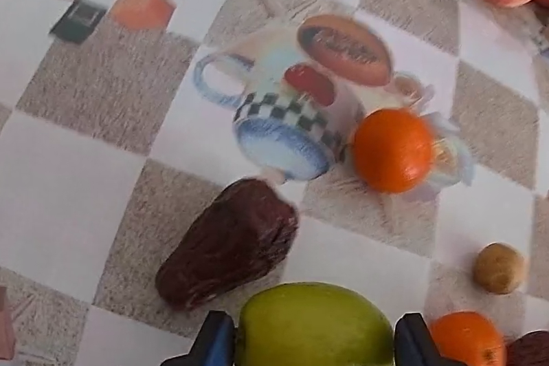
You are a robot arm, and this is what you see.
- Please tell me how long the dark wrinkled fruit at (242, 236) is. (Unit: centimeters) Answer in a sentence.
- The true length of the dark wrinkled fruit at (242, 236), not its pixel size, is 5.4 centimetres.
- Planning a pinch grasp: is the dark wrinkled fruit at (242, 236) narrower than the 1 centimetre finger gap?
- no
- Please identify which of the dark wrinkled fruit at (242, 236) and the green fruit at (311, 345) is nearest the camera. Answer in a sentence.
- Looking at the dark wrinkled fruit at (242, 236) and the green fruit at (311, 345), what sits nearer the lens is the green fruit.
